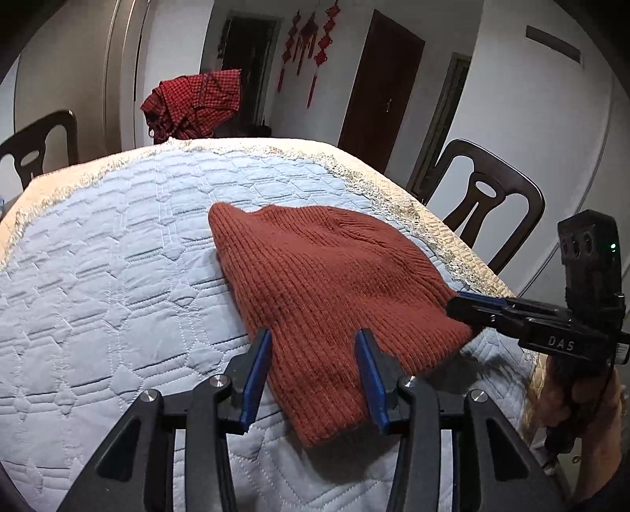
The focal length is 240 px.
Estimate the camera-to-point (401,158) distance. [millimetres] 2627mm
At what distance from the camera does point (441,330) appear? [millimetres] 137mm
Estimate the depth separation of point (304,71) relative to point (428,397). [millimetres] 2026mm
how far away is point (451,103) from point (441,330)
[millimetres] 2930mm
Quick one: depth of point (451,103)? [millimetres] 1856mm
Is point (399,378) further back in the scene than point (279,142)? No
